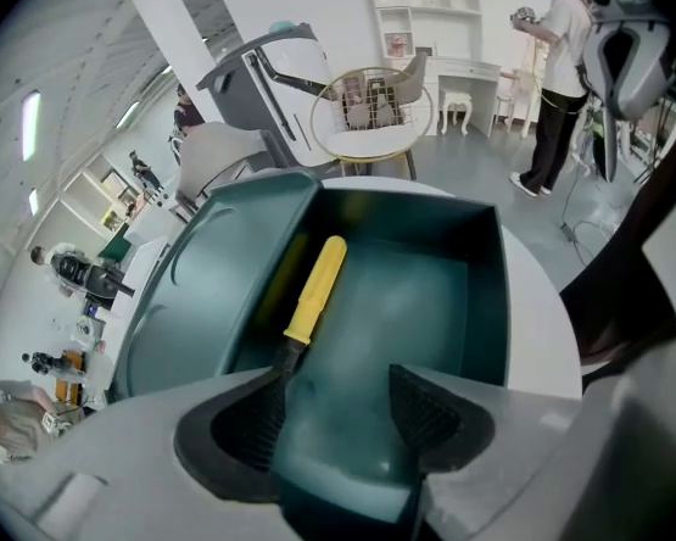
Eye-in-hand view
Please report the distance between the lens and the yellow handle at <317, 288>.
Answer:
140 millimetres
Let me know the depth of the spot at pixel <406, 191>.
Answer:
117 millimetres
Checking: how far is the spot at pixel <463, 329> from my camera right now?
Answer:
114 millimetres
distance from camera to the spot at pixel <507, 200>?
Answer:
945 millimetres
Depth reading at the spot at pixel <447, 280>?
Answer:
134 millimetres
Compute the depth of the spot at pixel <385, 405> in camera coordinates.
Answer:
106 millimetres
